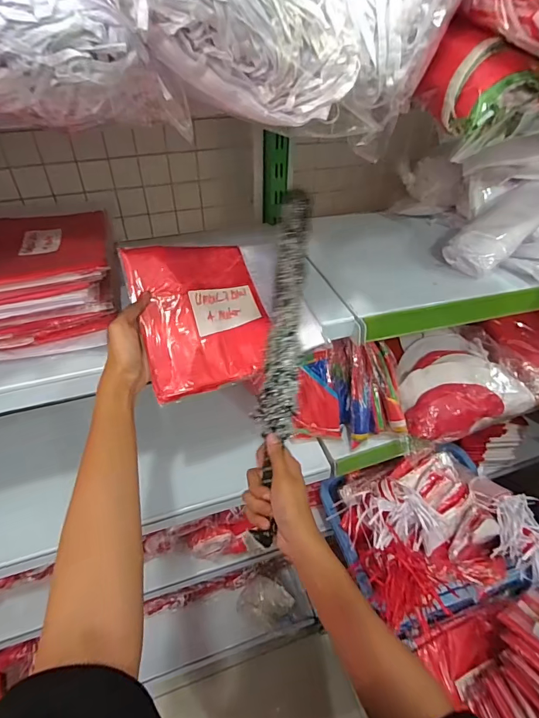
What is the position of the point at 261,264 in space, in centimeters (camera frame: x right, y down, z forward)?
(-1.2, -13.7, 59.3)

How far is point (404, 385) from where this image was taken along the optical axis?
836 millimetres

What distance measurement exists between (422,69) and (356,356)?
1.728 ft

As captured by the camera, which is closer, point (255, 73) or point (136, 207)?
point (255, 73)

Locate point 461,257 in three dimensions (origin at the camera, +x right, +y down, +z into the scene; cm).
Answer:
(31.8, -16.8, 67.5)

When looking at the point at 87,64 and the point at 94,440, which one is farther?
the point at 94,440

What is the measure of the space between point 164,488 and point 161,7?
69.8 centimetres

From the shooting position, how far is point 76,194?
0.704 meters

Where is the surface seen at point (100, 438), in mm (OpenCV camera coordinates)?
(-166, 79, 402)

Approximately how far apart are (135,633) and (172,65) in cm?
39.8

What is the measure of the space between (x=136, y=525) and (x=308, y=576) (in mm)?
181

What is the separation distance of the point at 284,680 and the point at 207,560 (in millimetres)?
551

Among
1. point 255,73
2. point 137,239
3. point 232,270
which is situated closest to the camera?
point 255,73

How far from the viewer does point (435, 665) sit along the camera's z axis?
29.44 inches

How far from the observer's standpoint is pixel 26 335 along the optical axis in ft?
1.674

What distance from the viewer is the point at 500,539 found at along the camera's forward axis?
86.9 centimetres

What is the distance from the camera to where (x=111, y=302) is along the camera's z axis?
0.534 metres

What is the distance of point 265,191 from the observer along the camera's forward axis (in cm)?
78.3

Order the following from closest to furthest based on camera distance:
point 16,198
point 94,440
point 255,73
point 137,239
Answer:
1. point 255,73
2. point 94,440
3. point 16,198
4. point 137,239

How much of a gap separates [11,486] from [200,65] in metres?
0.930

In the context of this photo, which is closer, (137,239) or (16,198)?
(16,198)

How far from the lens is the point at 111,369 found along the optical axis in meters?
0.444

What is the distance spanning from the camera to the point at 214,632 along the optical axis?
1198 mm
